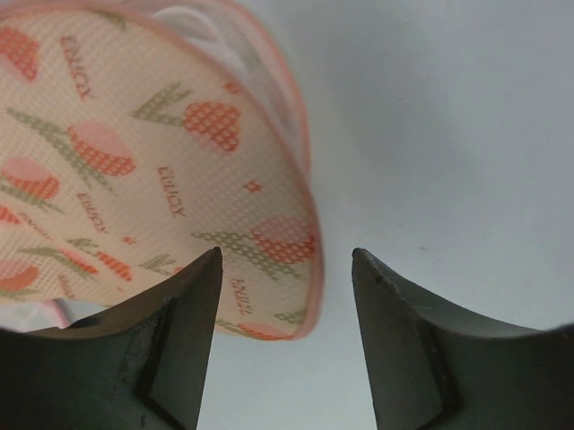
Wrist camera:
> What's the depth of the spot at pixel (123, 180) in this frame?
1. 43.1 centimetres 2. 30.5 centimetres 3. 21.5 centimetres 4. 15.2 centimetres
4
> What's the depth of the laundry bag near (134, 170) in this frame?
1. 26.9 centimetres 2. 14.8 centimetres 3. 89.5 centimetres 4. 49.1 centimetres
2
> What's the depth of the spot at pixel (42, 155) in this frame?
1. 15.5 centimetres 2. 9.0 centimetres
1
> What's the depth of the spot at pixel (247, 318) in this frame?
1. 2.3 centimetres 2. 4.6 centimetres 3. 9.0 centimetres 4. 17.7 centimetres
4
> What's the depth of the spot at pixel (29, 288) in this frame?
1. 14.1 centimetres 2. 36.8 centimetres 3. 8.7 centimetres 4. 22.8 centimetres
4
